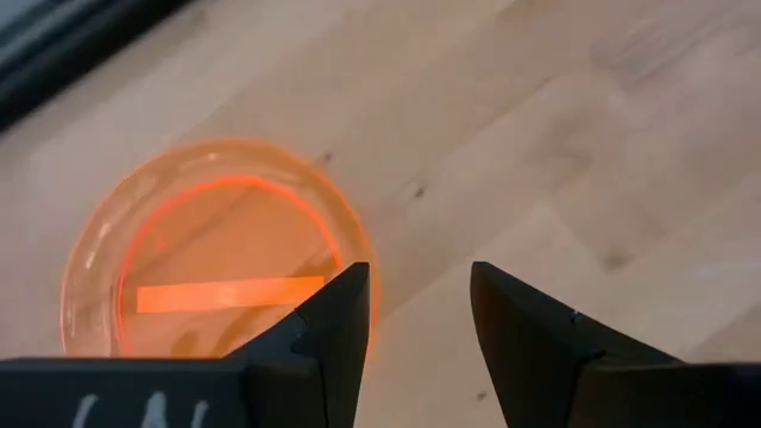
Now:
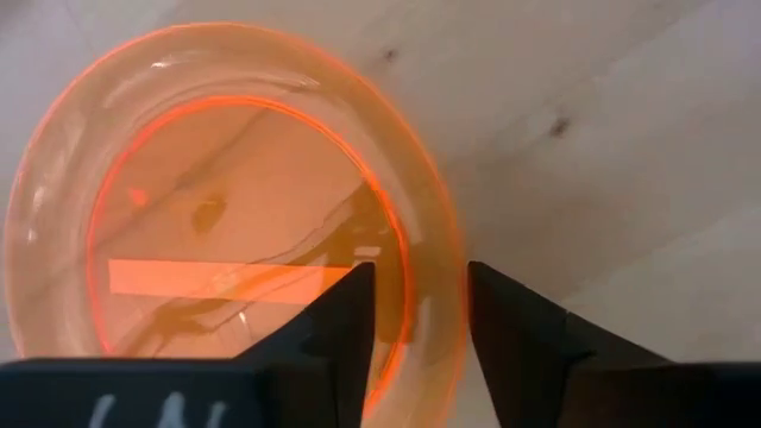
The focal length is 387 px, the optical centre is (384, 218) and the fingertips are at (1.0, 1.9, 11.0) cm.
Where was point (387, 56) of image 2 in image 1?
[326, 157]
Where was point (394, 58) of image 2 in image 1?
[330, 158]
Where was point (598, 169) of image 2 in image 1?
[441, 212]
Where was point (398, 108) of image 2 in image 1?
[334, 184]
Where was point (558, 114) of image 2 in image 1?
[419, 185]
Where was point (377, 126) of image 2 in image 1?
[322, 194]
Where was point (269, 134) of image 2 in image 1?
[257, 202]
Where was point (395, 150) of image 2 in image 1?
[333, 207]
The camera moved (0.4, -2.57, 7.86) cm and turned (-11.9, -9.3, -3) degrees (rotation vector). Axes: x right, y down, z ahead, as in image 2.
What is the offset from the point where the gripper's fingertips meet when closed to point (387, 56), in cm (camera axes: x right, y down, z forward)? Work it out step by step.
Same point in image 1: (326, 157)
Lens distortion: small, but there's too little parallax to triangulate reliably
Depth ≈ 10.7 cm
Right of the camera = (x - centre x) * depth / focal length = (387 - 384) * 10.7 / 387 = 0.1 cm
Down from the camera = (y - centre y) * depth / focal length = (56 - 218) * 10.7 / 387 = -4.5 cm
From the fingertips = (right, down, depth) - fingertips = (0.1, -4.5, 10.7) - (1.0, 1.9, 11.0) = (-0.9, -6.4, -0.3) cm
Is that point where the fingertips would close? no
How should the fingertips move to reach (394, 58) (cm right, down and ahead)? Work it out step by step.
Same point in image 1: (330, 158)
Lens distortion: small, but there's too little parallax to triangulate reliably
Depth ≈ 10.6 cm
Right of the camera = (x - centre x) * depth / focal length = (394 - 384) * 10.6 / 387 = 0.3 cm
Down from the camera = (y - centre y) * depth / focal length = (58 - 218) * 10.6 / 387 = -4.4 cm
From the fingertips = (right, down, depth) - fingertips = (0.3, -4.4, 10.6) - (1.0, 1.9, 11.0) = (-0.7, -6.3, -0.4) cm
Is that point where the fingertips would close? no
